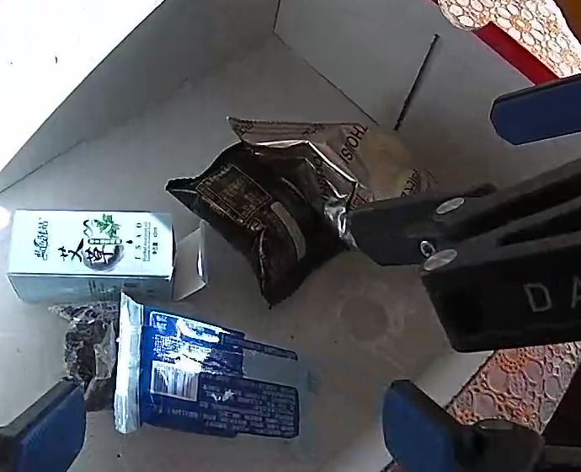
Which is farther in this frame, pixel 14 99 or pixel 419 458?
pixel 14 99

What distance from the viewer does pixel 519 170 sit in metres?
0.291

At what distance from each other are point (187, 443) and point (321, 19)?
9.11 inches

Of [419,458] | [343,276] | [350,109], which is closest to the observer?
[419,458]

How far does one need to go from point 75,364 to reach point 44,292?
0.039 m

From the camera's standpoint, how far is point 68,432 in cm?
11.6

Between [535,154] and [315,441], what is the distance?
163 millimetres

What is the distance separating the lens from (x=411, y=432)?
0.118 m

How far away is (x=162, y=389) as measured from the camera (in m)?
0.216

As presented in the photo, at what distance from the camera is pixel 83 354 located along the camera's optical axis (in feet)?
0.777

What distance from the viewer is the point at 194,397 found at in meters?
0.223

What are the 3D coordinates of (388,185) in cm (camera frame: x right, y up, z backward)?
(4.5, 2.3, -28.4)

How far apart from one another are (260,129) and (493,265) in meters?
0.192

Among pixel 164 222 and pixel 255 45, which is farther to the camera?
pixel 255 45

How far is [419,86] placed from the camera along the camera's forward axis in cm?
31.1

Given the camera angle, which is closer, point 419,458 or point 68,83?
point 419,458

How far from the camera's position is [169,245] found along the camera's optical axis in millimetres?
258

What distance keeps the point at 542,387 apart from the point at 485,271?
222 millimetres

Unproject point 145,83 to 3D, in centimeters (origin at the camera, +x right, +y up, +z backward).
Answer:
(-7.5, 8.1, -31.8)

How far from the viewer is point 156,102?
33.4 centimetres

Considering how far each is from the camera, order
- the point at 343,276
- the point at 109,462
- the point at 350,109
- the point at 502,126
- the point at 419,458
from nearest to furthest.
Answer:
the point at 419,458
the point at 502,126
the point at 109,462
the point at 343,276
the point at 350,109

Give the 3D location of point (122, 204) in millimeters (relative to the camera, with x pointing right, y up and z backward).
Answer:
(-82, 16, -301)
